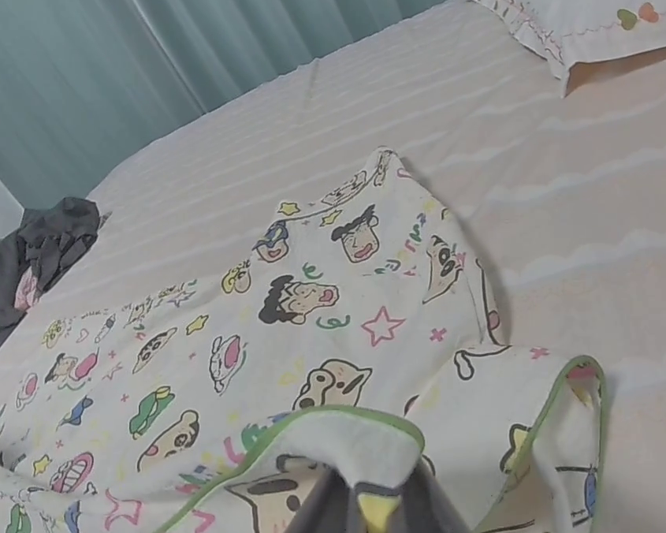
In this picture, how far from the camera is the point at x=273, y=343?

About 10.9 in

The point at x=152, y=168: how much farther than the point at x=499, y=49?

About 24.1 in

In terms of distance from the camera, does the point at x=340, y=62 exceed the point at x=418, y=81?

Yes

